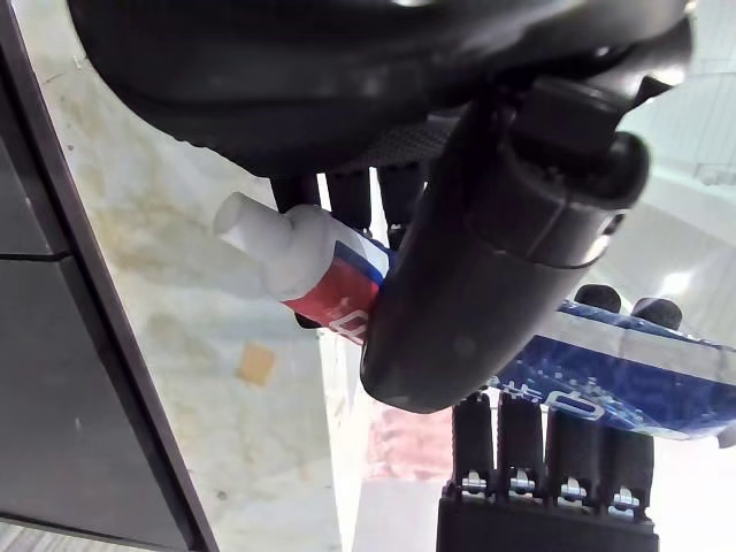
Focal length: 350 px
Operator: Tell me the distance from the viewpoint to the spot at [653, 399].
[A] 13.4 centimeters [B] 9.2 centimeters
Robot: [B] 9.2 centimeters
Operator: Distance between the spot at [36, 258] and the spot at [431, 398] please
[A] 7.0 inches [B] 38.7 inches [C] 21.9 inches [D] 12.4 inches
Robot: [D] 12.4 inches
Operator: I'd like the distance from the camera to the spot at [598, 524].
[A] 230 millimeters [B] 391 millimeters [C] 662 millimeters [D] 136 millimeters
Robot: [D] 136 millimeters
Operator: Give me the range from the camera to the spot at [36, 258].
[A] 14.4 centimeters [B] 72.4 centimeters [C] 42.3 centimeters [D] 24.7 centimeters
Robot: [D] 24.7 centimeters
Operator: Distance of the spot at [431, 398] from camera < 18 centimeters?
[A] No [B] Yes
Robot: [B] Yes
